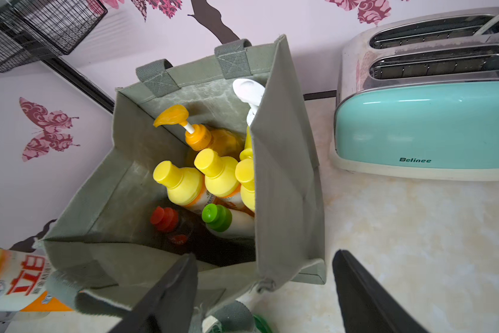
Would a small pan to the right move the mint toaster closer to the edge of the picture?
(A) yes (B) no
(B)
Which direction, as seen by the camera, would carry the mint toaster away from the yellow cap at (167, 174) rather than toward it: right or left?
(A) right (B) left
(A)
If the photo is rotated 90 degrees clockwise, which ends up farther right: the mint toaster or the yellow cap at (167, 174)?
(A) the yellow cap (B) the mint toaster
(B)
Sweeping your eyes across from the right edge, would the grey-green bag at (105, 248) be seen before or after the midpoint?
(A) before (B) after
(B)
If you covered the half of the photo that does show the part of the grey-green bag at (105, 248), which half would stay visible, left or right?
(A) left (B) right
(B)
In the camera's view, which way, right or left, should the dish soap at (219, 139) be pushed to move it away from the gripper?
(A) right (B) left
(B)
